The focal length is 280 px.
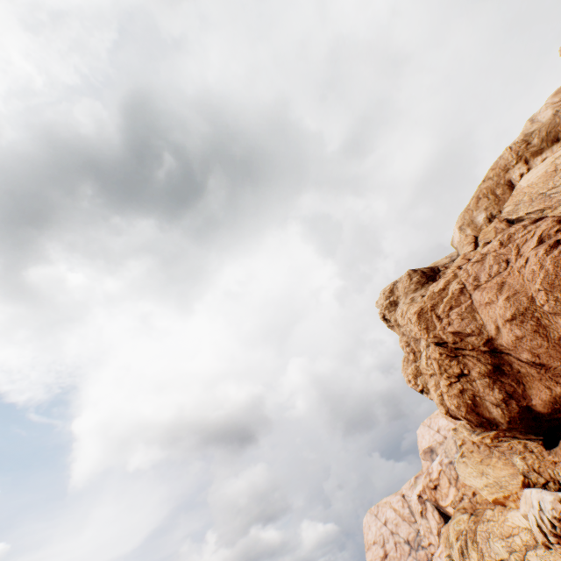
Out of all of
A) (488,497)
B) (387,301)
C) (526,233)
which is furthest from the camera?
(488,497)

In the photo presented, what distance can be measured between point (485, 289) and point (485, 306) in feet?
4.52

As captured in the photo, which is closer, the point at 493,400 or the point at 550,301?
the point at 550,301

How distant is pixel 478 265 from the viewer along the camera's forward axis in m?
22.9

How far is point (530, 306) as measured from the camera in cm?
1820

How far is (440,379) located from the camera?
80.0ft

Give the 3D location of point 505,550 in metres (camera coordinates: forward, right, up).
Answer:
(54.38, 43.58, -52.25)

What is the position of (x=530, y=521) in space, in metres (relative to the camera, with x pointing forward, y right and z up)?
(48.84, 43.58, -41.90)

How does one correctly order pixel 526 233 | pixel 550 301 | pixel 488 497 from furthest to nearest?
pixel 488 497
pixel 526 233
pixel 550 301

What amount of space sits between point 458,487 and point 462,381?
261 ft

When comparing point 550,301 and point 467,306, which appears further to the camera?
point 467,306

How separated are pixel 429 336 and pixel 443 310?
7.98 ft

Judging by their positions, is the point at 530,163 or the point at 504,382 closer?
the point at 504,382

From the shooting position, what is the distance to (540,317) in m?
17.9

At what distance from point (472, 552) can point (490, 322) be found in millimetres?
70426

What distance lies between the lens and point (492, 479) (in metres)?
60.2

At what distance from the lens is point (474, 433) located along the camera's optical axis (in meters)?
59.7

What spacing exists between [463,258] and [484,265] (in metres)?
7.34

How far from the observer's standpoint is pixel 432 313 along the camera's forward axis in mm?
24312

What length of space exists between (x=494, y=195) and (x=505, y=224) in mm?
4558

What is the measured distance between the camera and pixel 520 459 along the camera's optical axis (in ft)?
175

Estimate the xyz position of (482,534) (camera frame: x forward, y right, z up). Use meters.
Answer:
(59.22, 42.66, -53.57)

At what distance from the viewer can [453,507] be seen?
72.5 metres
